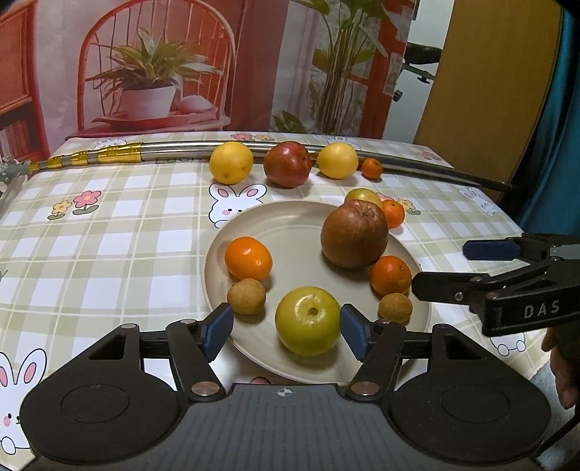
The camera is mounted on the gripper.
A list sorted from nearest to farthest from the camera puts the big brown-red apple @ (354, 234) before the red apple @ (287, 164). Is that order correct or wrong? Answer: Correct.
Making a collage where they overlap and the real depth order is kept, which of the small mandarin @ (372, 169) or the big brown-red apple @ (354, 234) goes behind? Answer: The small mandarin.
